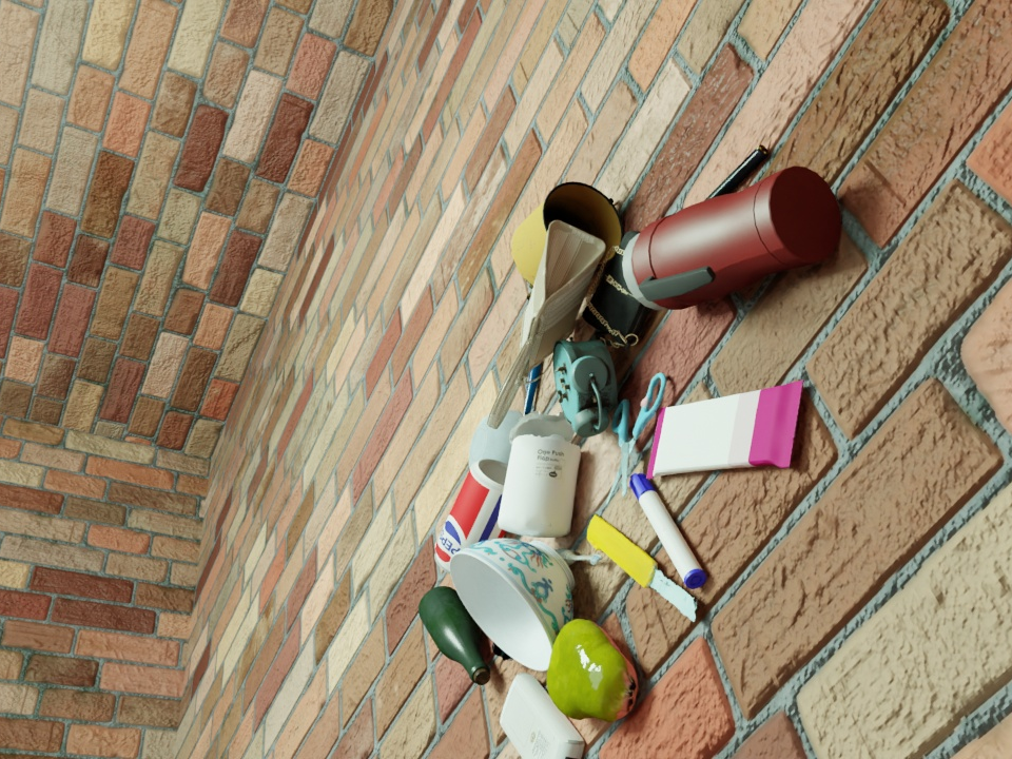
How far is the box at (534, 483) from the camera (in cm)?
102.7
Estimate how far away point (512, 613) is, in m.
0.923
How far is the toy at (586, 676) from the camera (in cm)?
85.7
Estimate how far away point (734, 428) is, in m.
0.806
